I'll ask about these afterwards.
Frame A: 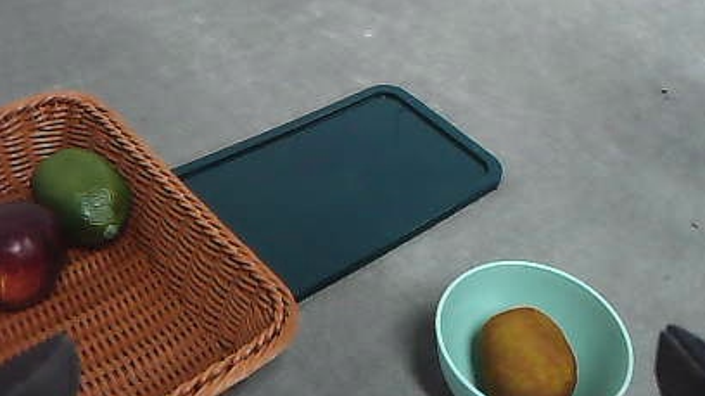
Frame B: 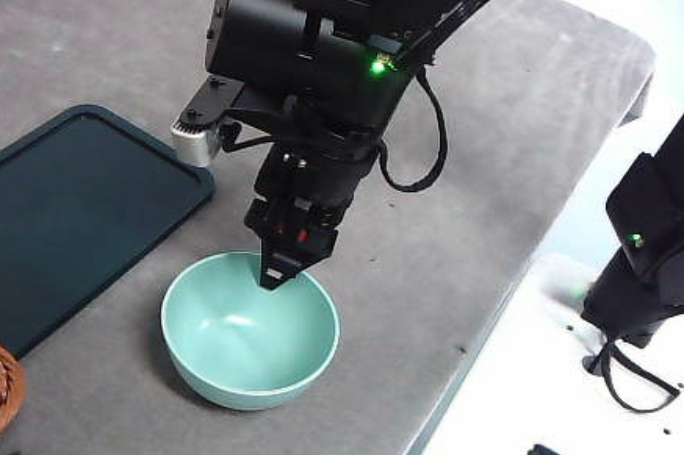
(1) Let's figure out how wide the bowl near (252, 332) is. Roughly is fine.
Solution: 12 centimeters
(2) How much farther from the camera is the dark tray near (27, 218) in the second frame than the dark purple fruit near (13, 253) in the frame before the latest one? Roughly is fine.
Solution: 9 centimeters
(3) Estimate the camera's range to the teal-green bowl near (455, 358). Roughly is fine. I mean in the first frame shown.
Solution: 51 centimeters
